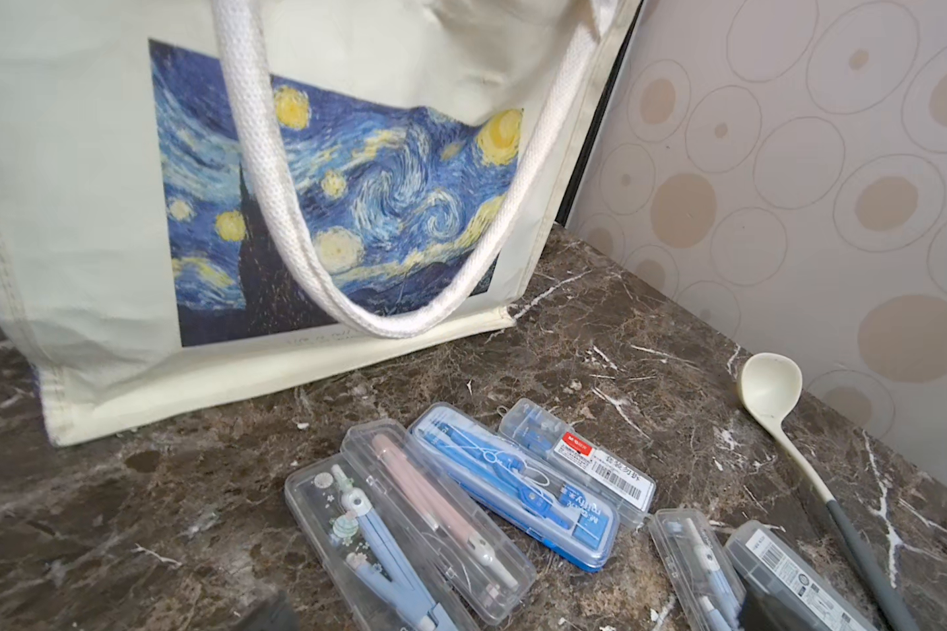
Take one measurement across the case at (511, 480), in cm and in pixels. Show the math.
Real size ~ 15.7 cm
Endpoints: (418, 419), (612, 546)
Size in pixels = sqrt((612 - 418)**2 + (546 - 419)**2) = 232 px
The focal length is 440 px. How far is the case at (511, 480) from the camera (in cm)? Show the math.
Depth = focal length * real size / size in pixels = 440 * 15.7 / 232 = 29.8 cm
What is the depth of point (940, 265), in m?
0.512
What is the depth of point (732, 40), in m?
0.594
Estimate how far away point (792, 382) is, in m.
0.485
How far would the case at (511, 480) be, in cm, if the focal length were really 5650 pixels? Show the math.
Depth = focal length * real size / size in pixels = 5650 * 15.7 / 232 = 382.3 cm
